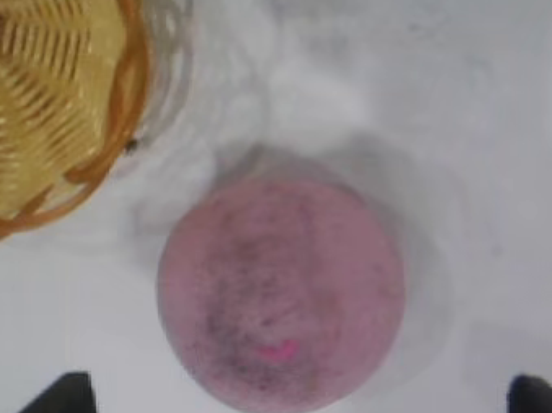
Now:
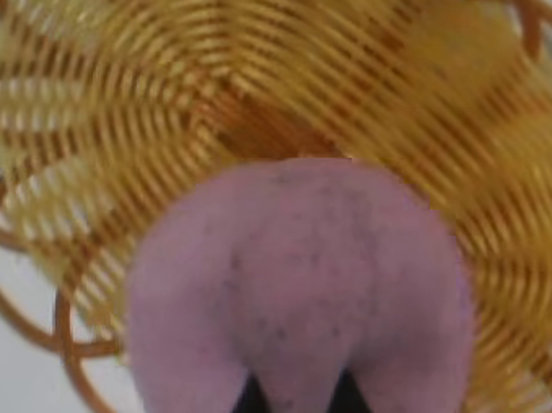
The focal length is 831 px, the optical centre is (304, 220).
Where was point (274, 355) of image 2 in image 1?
out of view
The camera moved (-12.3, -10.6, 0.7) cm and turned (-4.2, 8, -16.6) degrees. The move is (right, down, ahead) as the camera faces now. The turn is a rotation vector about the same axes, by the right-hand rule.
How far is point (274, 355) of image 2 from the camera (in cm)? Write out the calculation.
In image 1: out of view, so can't triangulate
Depth ≈ 11.0 cm
